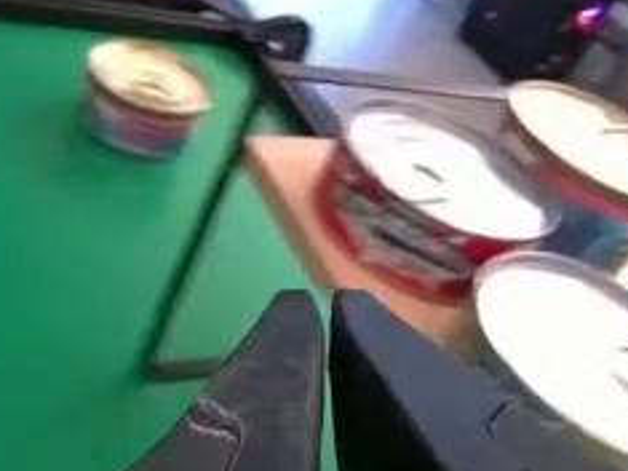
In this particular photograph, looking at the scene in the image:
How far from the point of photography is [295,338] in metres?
0.090

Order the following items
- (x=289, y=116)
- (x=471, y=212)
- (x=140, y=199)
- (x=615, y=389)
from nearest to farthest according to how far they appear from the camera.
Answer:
(x=615, y=389), (x=471, y=212), (x=140, y=199), (x=289, y=116)

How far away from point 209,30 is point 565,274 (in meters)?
0.507

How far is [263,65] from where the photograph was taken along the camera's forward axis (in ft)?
2.387

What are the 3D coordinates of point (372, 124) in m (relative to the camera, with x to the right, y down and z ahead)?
(0.021, -0.042, 0.330)

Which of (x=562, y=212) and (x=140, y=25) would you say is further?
(x=140, y=25)

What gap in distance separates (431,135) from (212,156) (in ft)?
0.957

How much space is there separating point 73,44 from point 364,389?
0.624m

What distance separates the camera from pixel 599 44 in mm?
3366

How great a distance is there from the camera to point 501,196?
1.073 feet

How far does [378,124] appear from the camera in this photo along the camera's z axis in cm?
33.3

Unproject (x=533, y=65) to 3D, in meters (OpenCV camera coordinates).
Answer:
(0.808, -0.635, 3.271)

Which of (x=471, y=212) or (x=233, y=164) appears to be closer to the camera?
(x=471, y=212)

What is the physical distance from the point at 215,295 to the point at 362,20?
2952mm

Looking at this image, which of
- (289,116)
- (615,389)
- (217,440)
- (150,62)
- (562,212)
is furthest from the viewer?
(289,116)

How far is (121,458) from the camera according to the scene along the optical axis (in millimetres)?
389

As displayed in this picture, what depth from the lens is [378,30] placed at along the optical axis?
3.297 meters

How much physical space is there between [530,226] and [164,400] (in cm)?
20.2

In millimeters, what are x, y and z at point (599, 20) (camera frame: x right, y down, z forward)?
(1048, -797, 3244)

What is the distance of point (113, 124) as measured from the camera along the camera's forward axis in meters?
0.556

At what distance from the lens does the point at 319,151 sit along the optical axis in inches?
14.27

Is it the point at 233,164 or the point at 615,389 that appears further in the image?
the point at 233,164

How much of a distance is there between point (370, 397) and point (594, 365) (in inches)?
7.70
